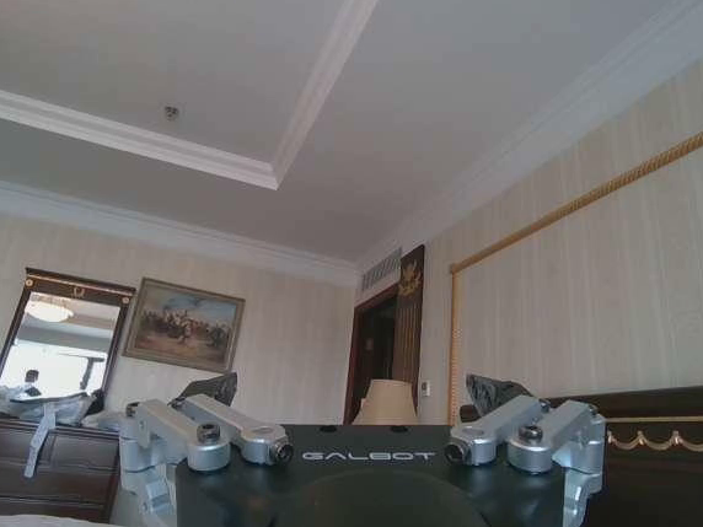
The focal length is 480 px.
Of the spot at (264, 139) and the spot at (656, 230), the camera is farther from the spot at (264, 139).
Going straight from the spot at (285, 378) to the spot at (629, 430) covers 2.7 m.
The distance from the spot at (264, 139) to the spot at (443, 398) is 1.8 m.
